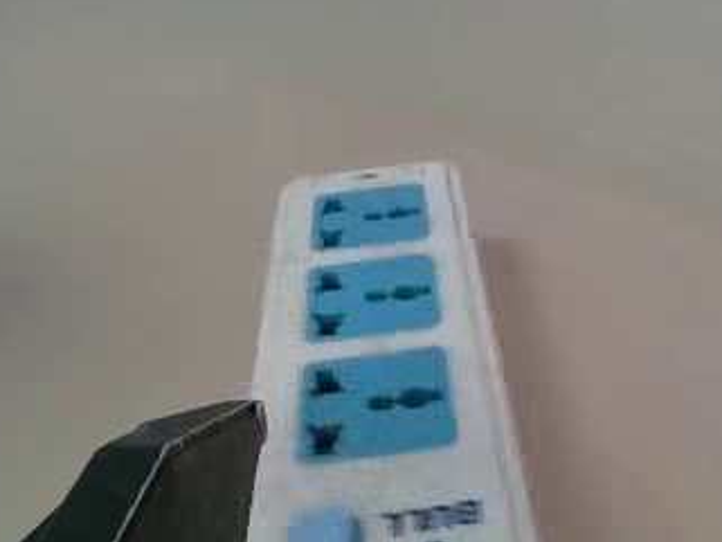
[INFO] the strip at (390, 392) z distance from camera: 19.5 centimeters
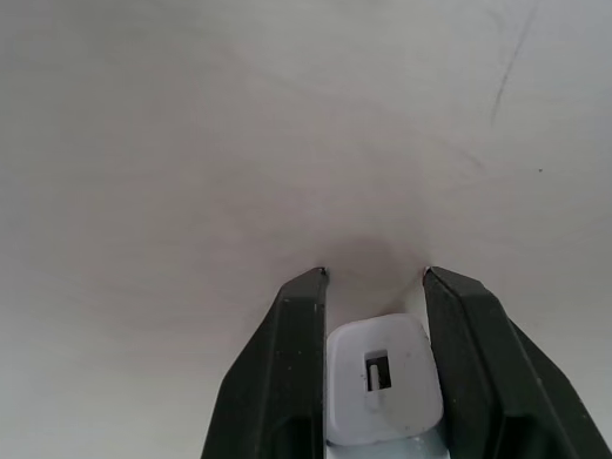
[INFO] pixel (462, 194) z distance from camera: 9.3 centimeters
